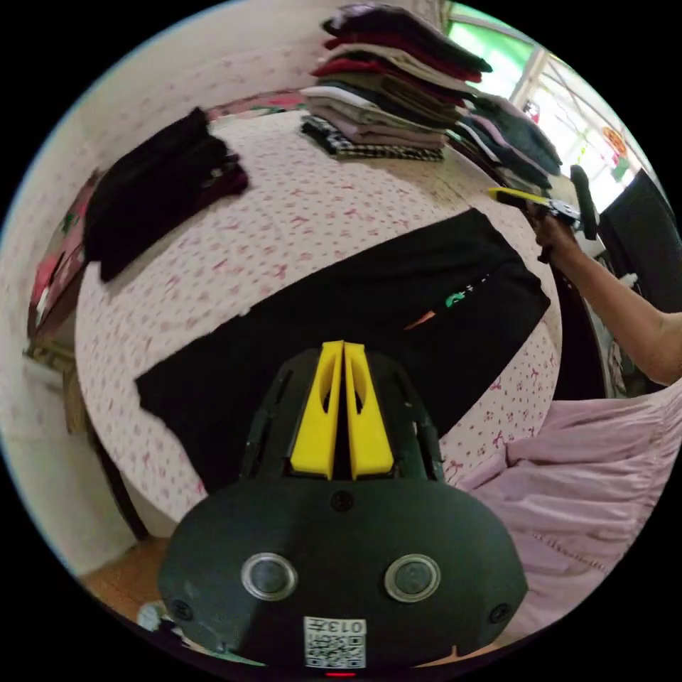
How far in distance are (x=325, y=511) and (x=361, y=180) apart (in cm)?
52.6

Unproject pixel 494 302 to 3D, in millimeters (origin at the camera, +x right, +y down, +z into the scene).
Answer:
(280, -81, 302)

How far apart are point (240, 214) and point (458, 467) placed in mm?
576

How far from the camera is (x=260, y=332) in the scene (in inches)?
9.93

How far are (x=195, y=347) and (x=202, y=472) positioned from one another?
0.174 metres

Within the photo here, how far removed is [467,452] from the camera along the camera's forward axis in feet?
0.801

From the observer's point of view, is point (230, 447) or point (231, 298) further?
point (231, 298)

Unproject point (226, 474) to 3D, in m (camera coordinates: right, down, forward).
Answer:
(-0.153, 0.167, 0.205)

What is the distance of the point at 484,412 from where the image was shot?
0.857 feet

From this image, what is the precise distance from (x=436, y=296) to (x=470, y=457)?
0.258 meters

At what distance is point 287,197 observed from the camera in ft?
1.071

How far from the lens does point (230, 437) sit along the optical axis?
8.61 inches

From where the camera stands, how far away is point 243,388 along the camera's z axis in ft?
0.771

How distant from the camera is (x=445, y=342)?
0.272 meters

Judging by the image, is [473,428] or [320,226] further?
[320,226]

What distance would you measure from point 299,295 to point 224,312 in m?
0.113

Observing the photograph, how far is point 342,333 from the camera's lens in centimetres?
26.0

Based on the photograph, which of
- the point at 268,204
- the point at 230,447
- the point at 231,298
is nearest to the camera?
the point at 230,447

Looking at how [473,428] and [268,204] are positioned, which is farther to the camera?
[268,204]

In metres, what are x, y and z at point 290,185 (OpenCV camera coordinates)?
(-0.112, -0.345, 0.338)

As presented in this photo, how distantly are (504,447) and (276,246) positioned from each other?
512 millimetres

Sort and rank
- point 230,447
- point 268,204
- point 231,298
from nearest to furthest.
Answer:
1. point 230,447
2. point 231,298
3. point 268,204

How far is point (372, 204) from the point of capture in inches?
13.41
